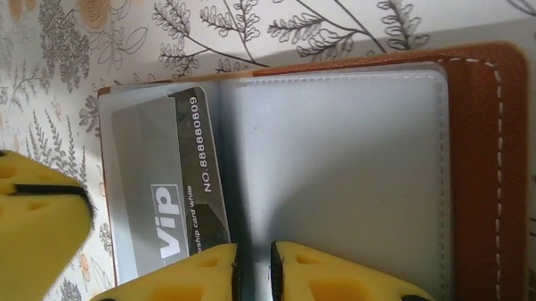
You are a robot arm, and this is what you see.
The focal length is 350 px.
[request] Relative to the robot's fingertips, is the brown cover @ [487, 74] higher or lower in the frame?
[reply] higher
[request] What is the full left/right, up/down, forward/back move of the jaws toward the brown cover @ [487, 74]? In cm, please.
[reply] right: 4, up: 5 and back: 1
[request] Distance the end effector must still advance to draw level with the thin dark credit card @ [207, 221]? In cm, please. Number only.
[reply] 1
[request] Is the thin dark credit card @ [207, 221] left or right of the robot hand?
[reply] left
